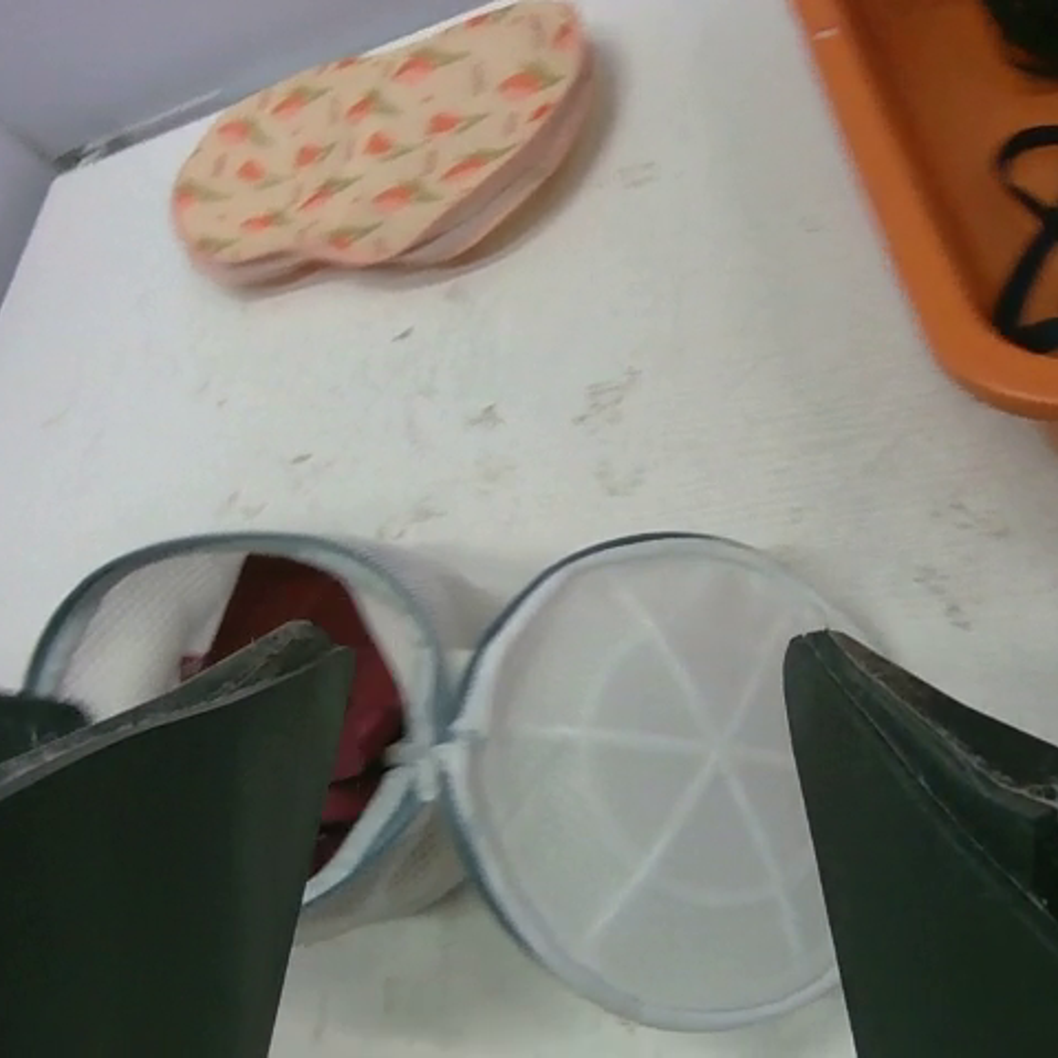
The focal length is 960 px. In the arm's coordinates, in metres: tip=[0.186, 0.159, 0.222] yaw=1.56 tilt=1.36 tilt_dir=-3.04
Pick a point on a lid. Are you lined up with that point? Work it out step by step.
Lid: at (622, 783)
Where the gripper would land if it went straight down: (851, 841)
Error right in the picture ≈ -0.052 m
Error up in the picture ≈ 0.009 m
Picture right, in the arm's axes = (cos(yaw), sin(yaw)) = (cos(1.56), sin(1.56)) = (0.011, 1.000)
Picture up, in the arm's axes = (-sin(yaw), cos(yaw)) = (-1.000, 0.011)
Move = error right × picture right + error up × picture up = -0.052 × (0.011, 1.000) + 0.009 × (-1.000, 0.011) = (-0.010, -0.052) m
Goal = tip + move = (0.186, 0.159) + (-0.010, -0.052) = (0.176, 0.107) m
Distance to move = √((-0.010)² + (-0.052)²) = 0.053 m
Lined up (within 0.02 m)? 0.053 ≥ 0.02, so no
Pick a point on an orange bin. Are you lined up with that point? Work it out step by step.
Orange bin: at (933, 98)
Where the gripper would land if it went straight down: (851, 841)
Error right in the picture ≈ 0.079 m
Error up in the picture ≈ 0.323 m
Picture right, in the arm's axes = (cos(yaw), sin(yaw)) = (cos(1.56), sin(1.56)) = (0.011, 1.000)
Picture up, in the arm's axes = (-sin(yaw), cos(yaw)) = (-1.000, 0.011)
Move = error right × picture right + error up × picture up = 0.079 × (0.011, 1.000) + 0.323 × (-1.000, 0.011) = (-0.322, 0.083) m
Goal = tip + move = (0.186, 0.159) + (-0.322, 0.083) = (-0.136, 0.242) m
Distance to move = √((-0.322)² + 0.083²) = 0.333 m
Lined up (within 0.02 m)? 0.333 ≥ 0.02, so no
